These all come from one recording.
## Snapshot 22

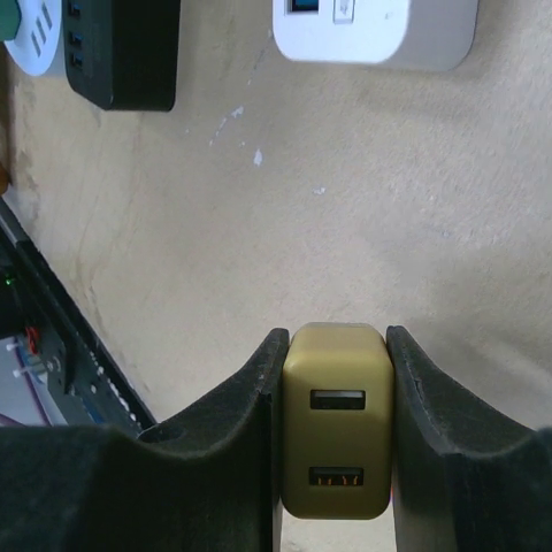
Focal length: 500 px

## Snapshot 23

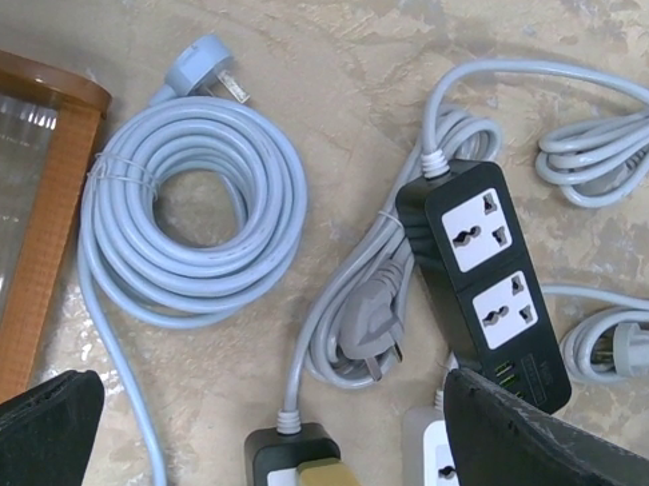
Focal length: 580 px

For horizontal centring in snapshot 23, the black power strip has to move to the left.
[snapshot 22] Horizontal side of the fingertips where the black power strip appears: left
